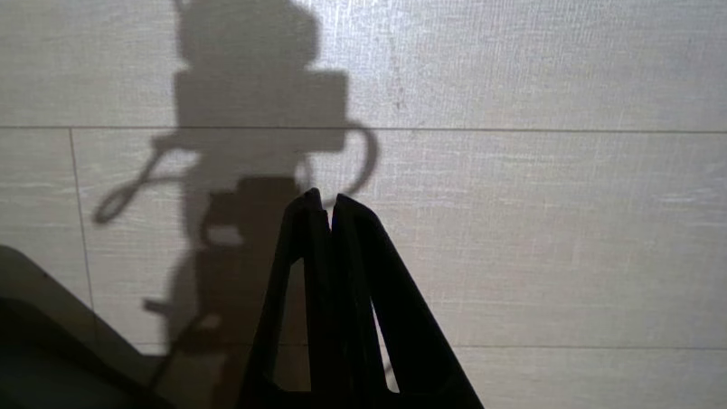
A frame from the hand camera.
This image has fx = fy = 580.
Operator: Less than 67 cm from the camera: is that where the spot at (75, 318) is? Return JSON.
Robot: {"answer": true}
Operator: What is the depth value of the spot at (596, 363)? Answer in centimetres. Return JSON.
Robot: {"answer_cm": 55.2}
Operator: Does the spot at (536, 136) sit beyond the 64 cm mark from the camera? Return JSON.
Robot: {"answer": false}
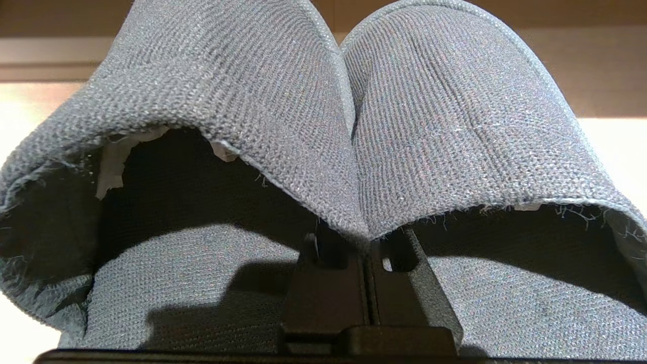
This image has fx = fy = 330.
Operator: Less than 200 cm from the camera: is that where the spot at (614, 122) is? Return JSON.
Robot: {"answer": true}
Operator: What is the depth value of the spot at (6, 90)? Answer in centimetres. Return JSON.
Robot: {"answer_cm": 80.3}
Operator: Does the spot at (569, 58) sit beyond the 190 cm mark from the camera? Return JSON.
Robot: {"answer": false}
